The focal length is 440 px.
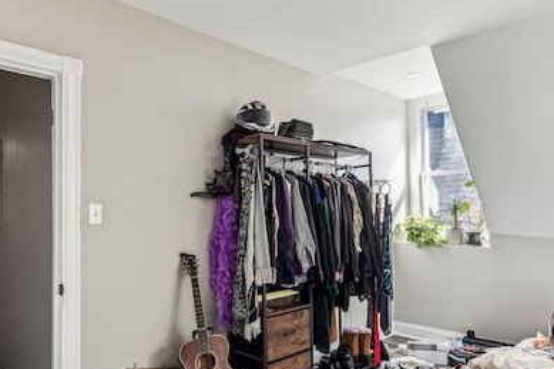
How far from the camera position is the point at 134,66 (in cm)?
270

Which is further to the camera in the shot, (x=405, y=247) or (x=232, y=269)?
(x=405, y=247)

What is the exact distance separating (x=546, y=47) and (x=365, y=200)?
62.8 inches

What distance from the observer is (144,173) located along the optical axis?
270cm

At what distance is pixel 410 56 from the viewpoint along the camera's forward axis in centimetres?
358

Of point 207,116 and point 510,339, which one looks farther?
point 510,339

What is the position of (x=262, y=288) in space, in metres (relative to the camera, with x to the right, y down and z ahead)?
(-0.08, 0.67, 2.76)

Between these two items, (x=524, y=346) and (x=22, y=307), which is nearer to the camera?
(x=524, y=346)

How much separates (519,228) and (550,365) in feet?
5.45

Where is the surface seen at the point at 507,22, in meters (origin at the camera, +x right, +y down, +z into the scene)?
(1.47, -1.02, 2.73)

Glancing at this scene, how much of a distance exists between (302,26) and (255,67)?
1.91ft

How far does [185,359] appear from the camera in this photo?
250 centimetres

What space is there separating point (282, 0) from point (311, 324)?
2063 mm

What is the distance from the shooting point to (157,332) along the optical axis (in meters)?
2.69

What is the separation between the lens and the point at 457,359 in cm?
333

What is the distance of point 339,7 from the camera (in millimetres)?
2647

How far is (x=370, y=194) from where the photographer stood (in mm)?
3589

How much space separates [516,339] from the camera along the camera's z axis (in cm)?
363

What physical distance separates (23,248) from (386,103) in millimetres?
3513

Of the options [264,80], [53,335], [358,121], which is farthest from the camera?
[358,121]

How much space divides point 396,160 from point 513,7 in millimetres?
2294

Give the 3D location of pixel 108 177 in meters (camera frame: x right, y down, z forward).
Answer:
(-0.92, -0.03, 2.55)

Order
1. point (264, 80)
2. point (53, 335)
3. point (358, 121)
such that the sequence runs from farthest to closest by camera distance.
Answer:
point (358, 121) → point (264, 80) → point (53, 335)
